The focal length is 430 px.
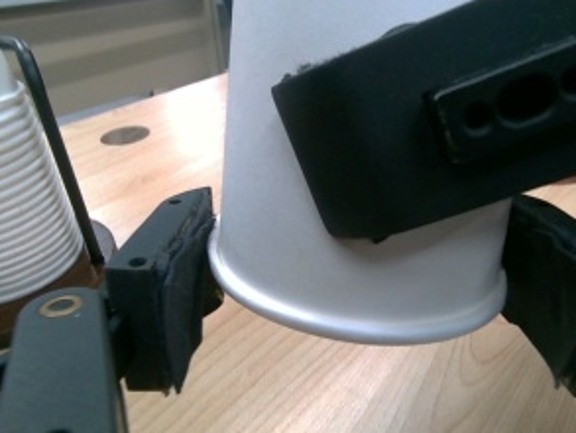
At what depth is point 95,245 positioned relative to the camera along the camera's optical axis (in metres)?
0.250

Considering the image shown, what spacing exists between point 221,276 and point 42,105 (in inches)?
6.65

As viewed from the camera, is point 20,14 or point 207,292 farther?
point 20,14

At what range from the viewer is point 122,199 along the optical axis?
0.336 m

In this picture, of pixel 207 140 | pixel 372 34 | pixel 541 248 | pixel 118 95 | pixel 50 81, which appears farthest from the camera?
pixel 118 95

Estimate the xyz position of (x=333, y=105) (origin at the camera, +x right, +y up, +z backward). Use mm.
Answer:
(7, 18, -69)

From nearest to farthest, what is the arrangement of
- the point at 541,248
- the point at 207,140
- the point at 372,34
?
1. the point at 372,34
2. the point at 541,248
3. the point at 207,140

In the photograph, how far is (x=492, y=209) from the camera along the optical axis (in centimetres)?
7.5

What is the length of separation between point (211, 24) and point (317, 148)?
6.313 ft

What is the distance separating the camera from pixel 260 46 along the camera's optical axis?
0.229 ft

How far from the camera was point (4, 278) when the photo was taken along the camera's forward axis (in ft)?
0.734

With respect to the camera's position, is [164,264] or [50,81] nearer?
[164,264]

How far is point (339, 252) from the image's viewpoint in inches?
2.88

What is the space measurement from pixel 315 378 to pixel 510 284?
12.2 centimetres

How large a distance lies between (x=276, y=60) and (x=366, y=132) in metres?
0.019

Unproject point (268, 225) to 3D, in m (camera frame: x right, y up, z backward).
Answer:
(-0.003, -0.002, -0.077)

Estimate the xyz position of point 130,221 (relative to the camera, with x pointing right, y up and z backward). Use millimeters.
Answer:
(-112, -3, -310)

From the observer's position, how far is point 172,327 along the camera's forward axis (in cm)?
8.0

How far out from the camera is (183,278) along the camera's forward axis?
0.278 feet

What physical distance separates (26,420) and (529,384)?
0.196m

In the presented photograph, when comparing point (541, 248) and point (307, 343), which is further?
point (307, 343)

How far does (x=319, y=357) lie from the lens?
202mm

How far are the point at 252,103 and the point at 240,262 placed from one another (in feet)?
0.100
